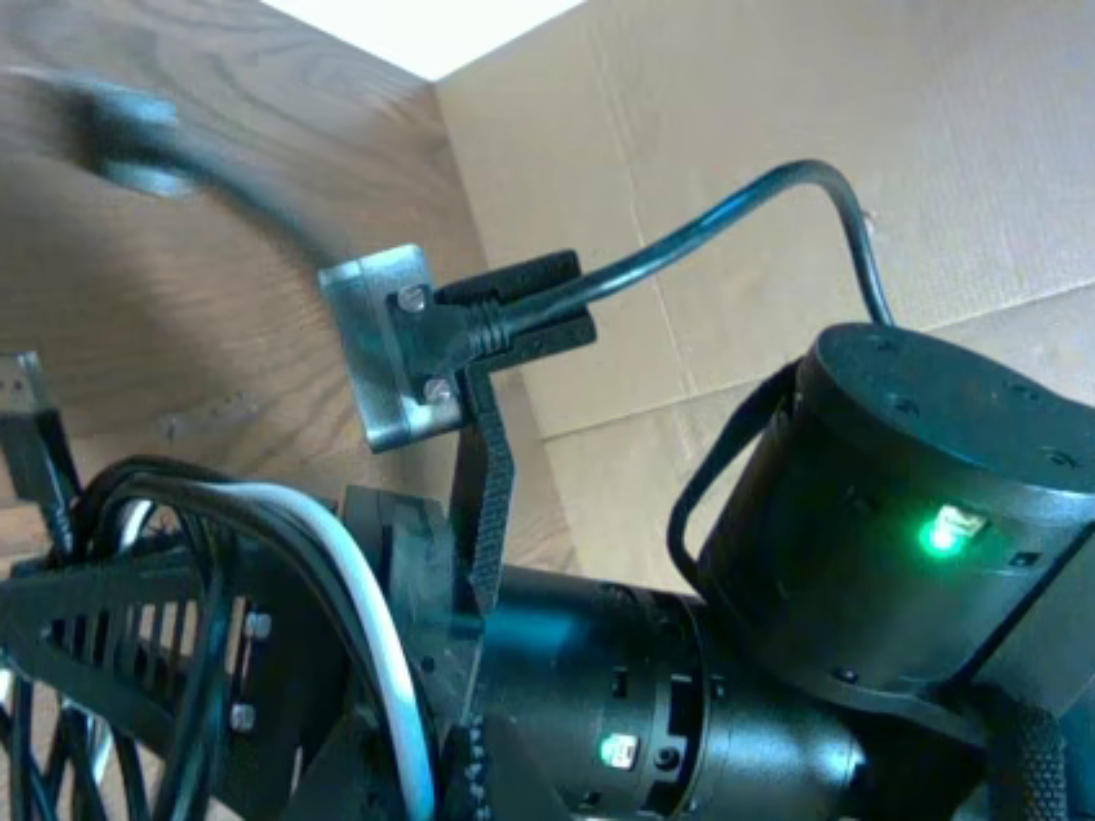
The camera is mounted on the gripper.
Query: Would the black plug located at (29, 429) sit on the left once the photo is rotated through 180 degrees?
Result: No.
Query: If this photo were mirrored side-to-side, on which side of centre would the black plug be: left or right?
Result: Right.
